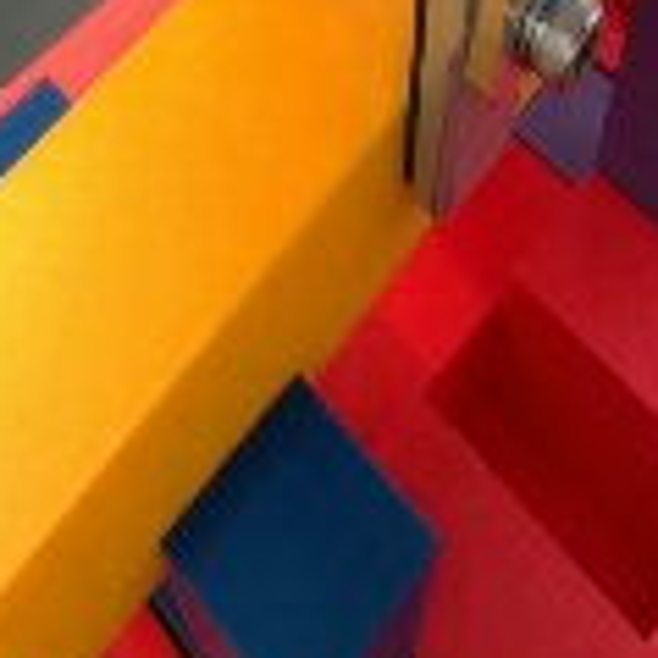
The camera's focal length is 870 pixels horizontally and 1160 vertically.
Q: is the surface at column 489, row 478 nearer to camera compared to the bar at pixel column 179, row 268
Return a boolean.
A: false
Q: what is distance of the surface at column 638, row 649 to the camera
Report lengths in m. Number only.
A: 0.176
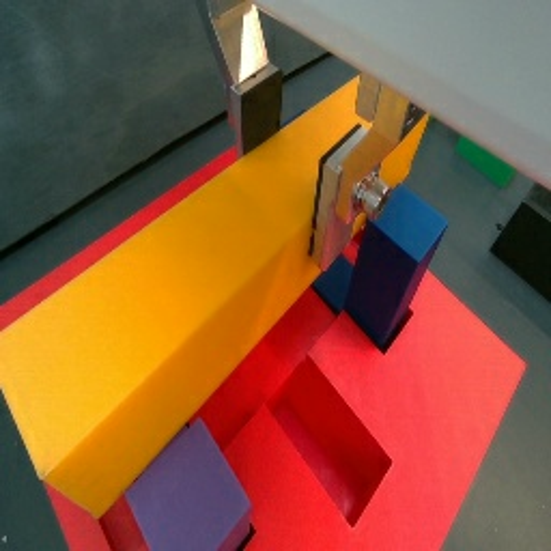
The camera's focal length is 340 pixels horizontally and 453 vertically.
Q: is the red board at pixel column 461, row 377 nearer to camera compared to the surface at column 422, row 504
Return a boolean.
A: false
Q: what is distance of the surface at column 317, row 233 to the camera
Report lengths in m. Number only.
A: 0.125
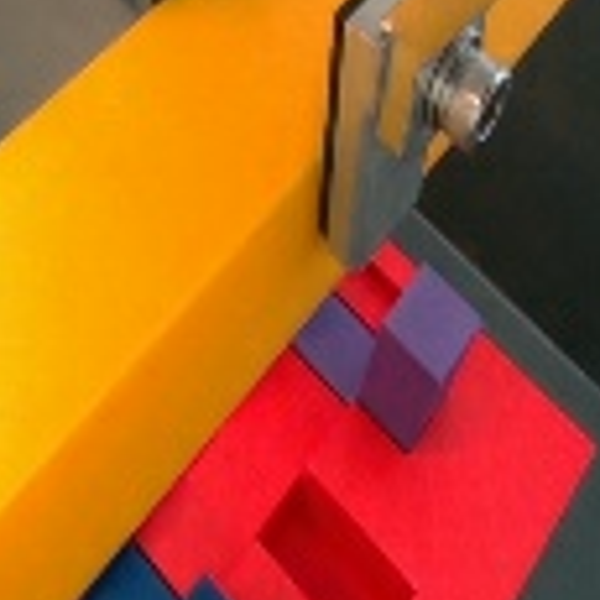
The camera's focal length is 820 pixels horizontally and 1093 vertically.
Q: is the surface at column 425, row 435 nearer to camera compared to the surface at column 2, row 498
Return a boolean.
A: false
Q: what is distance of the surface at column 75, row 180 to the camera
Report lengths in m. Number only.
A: 0.133
